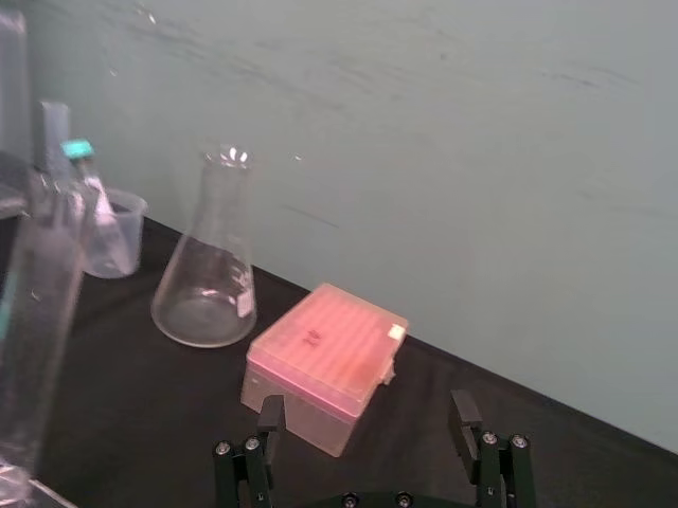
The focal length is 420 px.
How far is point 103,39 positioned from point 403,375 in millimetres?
804

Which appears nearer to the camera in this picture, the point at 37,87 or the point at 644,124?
the point at 644,124

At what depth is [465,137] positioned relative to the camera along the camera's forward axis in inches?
23.49

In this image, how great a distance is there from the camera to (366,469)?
283mm

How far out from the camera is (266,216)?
0.757 meters

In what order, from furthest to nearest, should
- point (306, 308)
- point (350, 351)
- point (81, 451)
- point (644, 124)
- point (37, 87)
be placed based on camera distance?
point (37, 87) > point (644, 124) > point (306, 308) > point (350, 351) > point (81, 451)

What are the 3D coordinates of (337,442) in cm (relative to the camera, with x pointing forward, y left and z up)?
(27.4, 0.3, -12.0)

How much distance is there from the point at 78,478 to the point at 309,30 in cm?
62.1

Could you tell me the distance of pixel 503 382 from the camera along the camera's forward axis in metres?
0.417

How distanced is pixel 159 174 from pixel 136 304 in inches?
20.88

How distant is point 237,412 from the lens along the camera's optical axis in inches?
11.52

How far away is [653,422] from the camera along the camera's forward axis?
2.086ft

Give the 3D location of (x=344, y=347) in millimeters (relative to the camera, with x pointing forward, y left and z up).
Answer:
(301, -2, -63)

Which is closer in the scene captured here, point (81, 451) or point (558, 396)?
point (81, 451)

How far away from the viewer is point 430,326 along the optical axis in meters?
0.714

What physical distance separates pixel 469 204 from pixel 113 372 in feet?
1.676

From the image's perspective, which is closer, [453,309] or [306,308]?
[306,308]

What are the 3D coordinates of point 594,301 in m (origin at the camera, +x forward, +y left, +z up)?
(0.608, -0.370, -0.059)

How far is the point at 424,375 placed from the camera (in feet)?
1.285

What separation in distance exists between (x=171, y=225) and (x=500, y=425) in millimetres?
719

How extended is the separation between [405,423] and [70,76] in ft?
2.963

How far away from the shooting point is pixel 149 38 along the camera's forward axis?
722mm

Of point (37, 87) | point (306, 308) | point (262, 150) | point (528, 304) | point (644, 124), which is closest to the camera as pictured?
point (306, 308)
